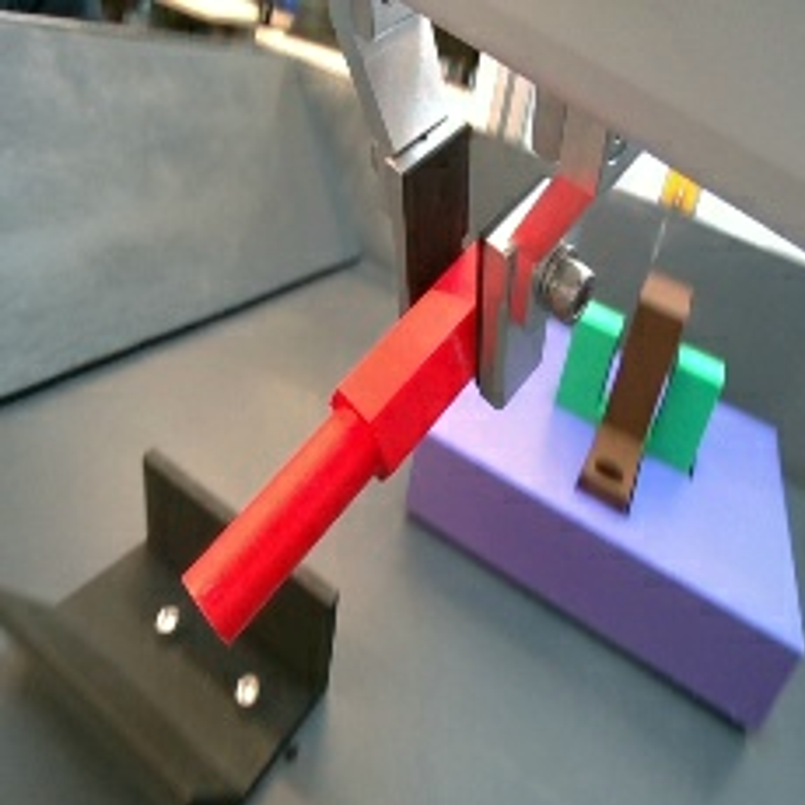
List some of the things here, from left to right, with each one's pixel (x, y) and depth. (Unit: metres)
green block: [596, 334], 0.376 m
brown latch: [610, 470], 0.346 m
green block: [694, 386], 0.357 m
purple block: [698, 582], 0.296 m

